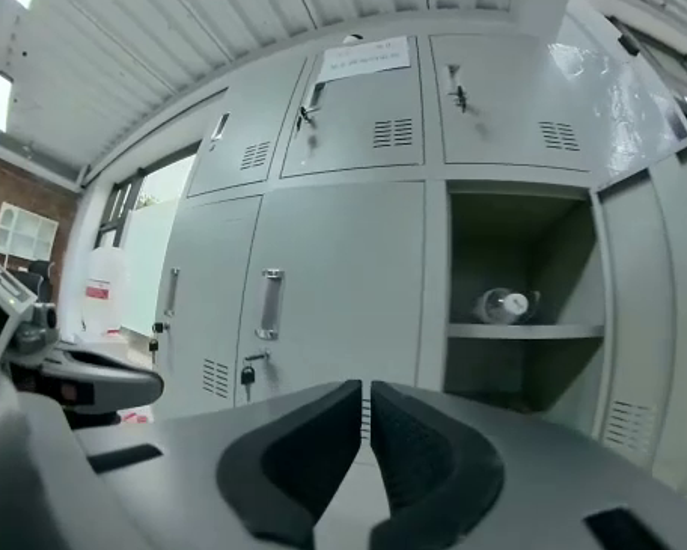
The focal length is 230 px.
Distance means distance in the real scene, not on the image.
From point (362, 360) to point (425, 124) it is 15.5 inches.
By my estimate, point (362, 360) is 11.6 inches from the camera.
The camera depth at point (195, 348) is 16.0 inches.
Point (422, 297) lies at roughly 11.3 inches from the camera.
Weighing point (434, 267) against point (258, 86) for camera distance, the nearer is point (434, 267).
The 3D distance between point (335, 397) and point (434, 267) comes to 9.4 inches.
